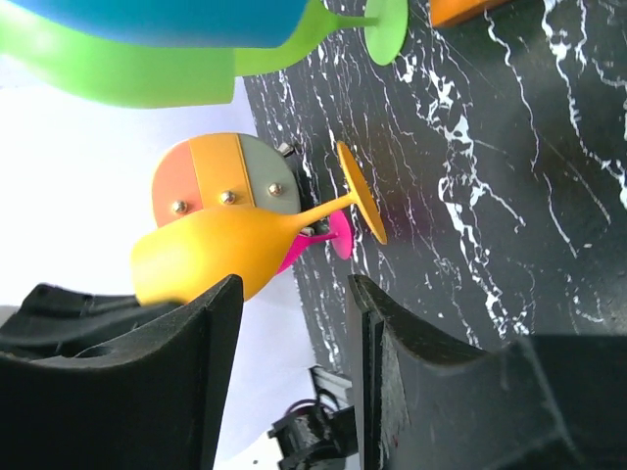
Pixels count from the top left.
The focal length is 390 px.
As for the spot at pixel (336,81) and the spot at pixel (426,399), the farther away is the spot at pixel (336,81).
The spot at pixel (13,120) sits 793 mm from the camera.
The camera sees the spot at pixel (403,432) at a depth of 71 mm.
In the real scene, the spot at pixel (403,432) and the spot at pixel (426,399) are separated by 18 mm, point to point.
From the look of it, the spot at pixel (53,353) is 255 mm from the camera.
The z-distance from the camera to the spot at pixel (365,157) is 446 mm.
The 3D distance between the spot at pixel (13,120) and the spot at pixel (53,353) comes to 773 mm.
Along the camera's viewing axis, the spot at pixel (110,63) is 173 mm out.
